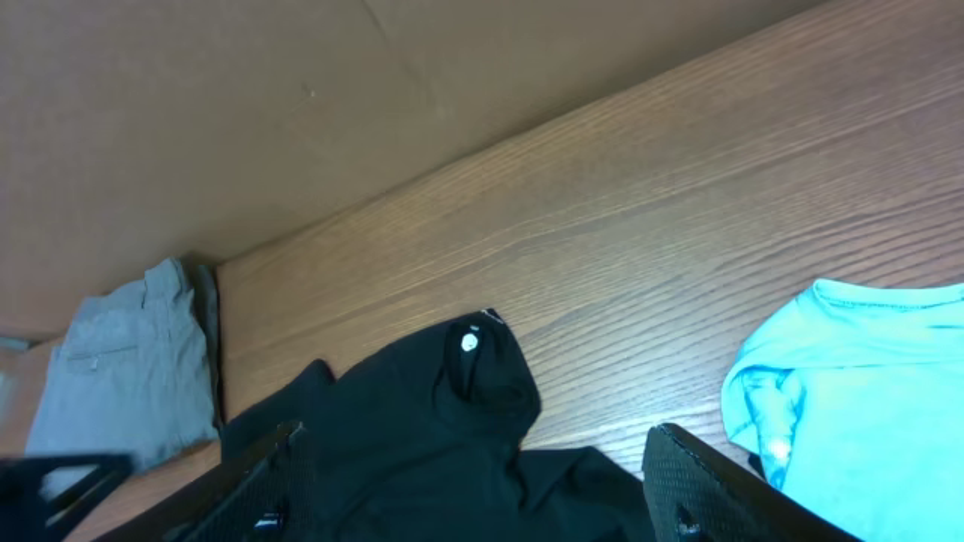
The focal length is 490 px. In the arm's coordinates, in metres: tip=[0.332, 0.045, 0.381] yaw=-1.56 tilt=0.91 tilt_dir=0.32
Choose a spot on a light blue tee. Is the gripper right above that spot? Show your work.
Light blue tee: pixel (872, 375)
Spot straight below the gripper: (641, 480)
Error right in the picture ≈ 0.187 m
Error up in the picture ≈ 0.077 m
Picture right, in the arm's axes = (cos(yaw), sin(yaw)) = (cos(-1.56), sin(-1.56)) = (0.011, -1.000)
Picture up, in the arm's axes = (-sin(yaw), cos(yaw)) = (1.000, 0.011)
Move = error right × picture right + error up × picture up = 0.187 × (0.011, -1.000) + 0.077 × (1.000, 0.011) = (0.079, -0.186) m
New position = tip + move = (0.332, 0.045) + (0.079, -0.186) = (0.411, -0.141) m
Length of the move = √(0.079² + (-0.186)²) = 0.202 m
Lined up (within 0.02 m)? 0.202 ≥ 0.02, so no
